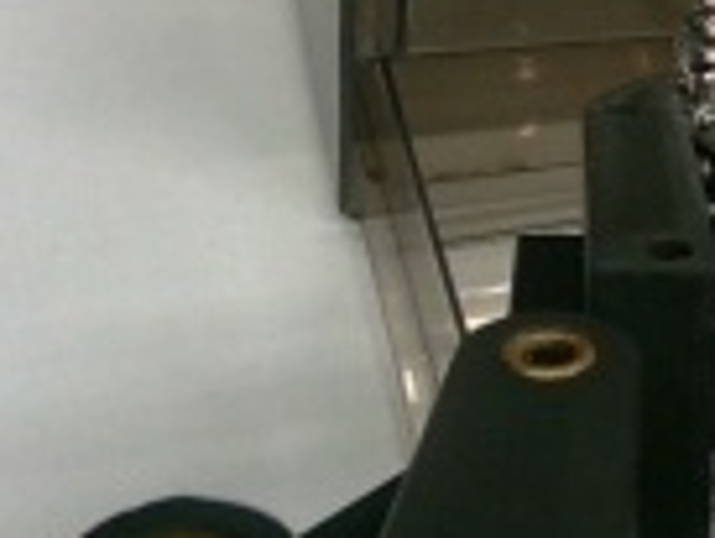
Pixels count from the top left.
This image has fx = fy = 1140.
Operator: How much distance separates the camera from pixel (216,44), in m? Use a full sentence.
Robot: In this image, the depth of pixel (216,44) is roughly 0.243 meters.
Operator: How far are pixel (331,399) and pixel (23,310) from each other, in m? Use a full sentence.
Robot: Between pixel (331,399) and pixel (23,310), the distance is 0.054 meters.
Operator: Estimate the distance that separates pixel (649,117) and pixel (206,383). Use m. Use a full sentence.
Robot: Going straight from pixel (649,117) to pixel (206,383) covers 0.114 meters.
Operator: Give me the depth of pixel (701,133). Use m. Use a full sentence.
Robot: Pixel (701,133) lies at roughly 0.099 meters from the camera.
Operator: Camera-to-pixel (23,310) range, in m? Use a full sentence.
Robot: The distance between the lens and pixel (23,310) is 0.205 meters.
